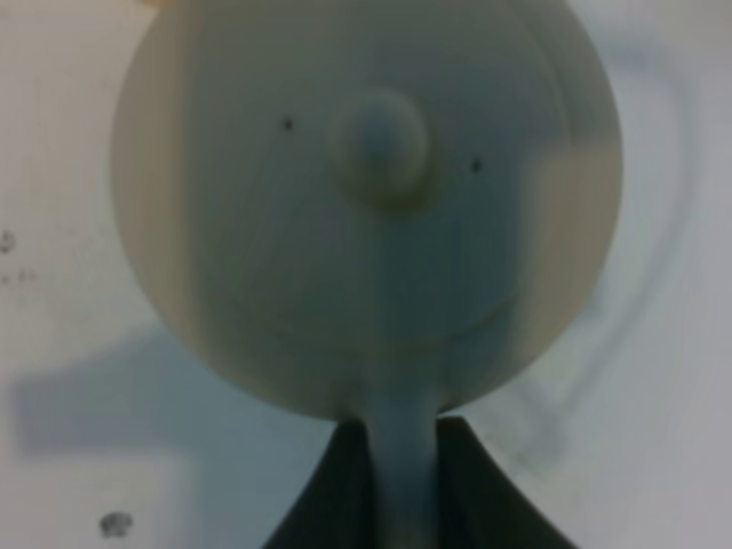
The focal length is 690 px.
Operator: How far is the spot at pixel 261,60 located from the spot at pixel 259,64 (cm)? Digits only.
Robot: 0.1
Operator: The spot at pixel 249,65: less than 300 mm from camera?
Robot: yes
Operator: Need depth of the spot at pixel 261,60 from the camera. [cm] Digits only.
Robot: 15.4
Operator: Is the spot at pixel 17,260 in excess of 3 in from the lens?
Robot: yes
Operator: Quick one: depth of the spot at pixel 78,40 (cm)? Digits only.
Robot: 15.4
